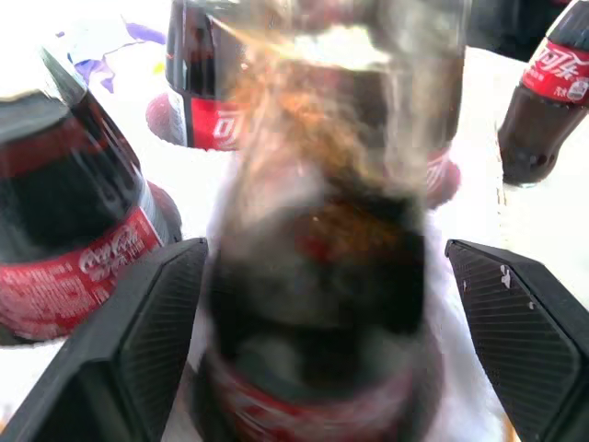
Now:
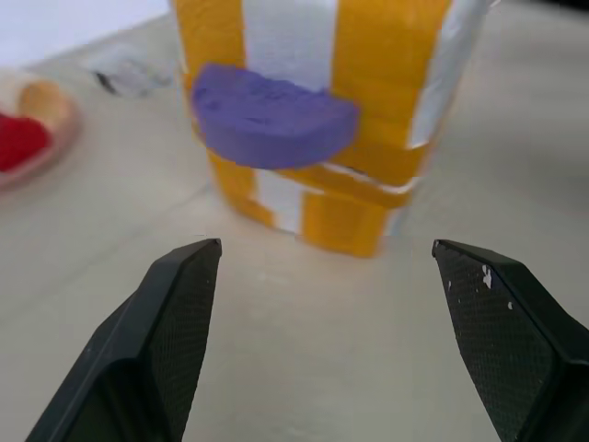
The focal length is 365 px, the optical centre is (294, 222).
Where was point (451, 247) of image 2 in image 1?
on the gripper
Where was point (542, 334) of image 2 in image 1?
on the gripper
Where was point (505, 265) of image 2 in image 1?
on the gripper
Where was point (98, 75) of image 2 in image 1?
out of view
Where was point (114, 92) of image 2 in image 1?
out of view
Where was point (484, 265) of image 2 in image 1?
on the gripper
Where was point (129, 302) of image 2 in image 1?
on the gripper
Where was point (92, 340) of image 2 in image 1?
on the gripper
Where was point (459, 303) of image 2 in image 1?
on the gripper
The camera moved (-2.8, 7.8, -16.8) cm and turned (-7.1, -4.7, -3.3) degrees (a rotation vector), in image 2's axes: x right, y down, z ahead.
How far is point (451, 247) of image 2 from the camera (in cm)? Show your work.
Same point in image 1: it moves with the camera, so can't triangulate
Depth by eye ~ 9.5 cm
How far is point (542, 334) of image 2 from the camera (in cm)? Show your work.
Same point in image 1: it moves with the camera, so can't triangulate
Depth by eye ~ 6.1 cm
